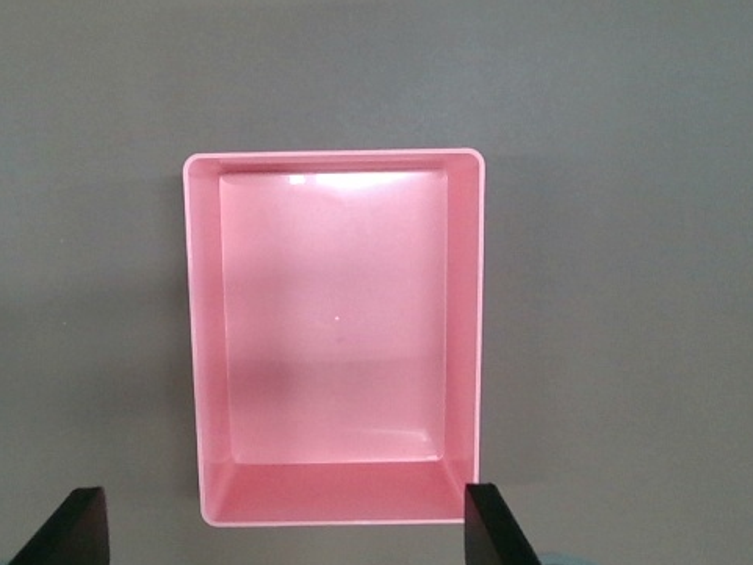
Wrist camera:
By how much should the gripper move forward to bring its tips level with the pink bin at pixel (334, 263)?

roughly 434 mm

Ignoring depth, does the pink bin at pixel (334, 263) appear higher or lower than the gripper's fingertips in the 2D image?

higher

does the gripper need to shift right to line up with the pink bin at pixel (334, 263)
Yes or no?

yes

